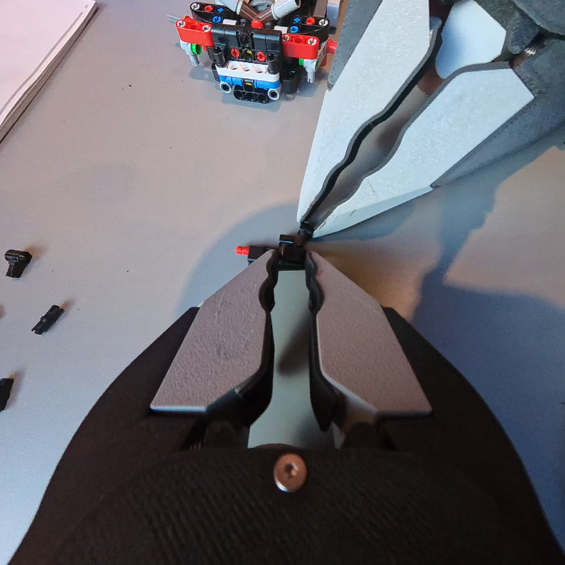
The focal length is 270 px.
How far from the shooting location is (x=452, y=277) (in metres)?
0.148

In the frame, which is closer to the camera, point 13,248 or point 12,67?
point 13,248

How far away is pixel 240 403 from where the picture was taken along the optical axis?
68 mm

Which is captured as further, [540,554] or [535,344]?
[535,344]

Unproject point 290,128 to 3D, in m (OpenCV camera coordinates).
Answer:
(0.007, -0.101, 0.179)

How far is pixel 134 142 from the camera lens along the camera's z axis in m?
0.182

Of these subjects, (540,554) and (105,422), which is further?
(105,422)

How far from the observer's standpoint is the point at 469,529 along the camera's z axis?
4.2 centimetres

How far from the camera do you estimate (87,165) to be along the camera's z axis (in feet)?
0.590

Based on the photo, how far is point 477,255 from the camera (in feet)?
0.494

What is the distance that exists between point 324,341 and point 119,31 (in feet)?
0.897

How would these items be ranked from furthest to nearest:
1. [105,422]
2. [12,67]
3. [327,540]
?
[12,67], [105,422], [327,540]

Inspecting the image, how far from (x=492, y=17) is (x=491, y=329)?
133 mm

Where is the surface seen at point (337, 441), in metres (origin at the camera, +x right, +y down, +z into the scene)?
(0.027, 0.076, 0.131)

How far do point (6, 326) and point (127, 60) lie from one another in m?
0.192

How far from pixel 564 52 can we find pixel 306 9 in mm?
158

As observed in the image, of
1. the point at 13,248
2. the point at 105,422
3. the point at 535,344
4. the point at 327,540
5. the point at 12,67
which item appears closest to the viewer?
the point at 327,540

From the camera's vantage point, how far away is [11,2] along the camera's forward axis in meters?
0.217

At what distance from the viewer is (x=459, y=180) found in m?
0.162

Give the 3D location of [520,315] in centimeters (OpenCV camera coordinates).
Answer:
(12.8, 1.7, 14.1)

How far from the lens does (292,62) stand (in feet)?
0.562

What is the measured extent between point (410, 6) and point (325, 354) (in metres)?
0.123
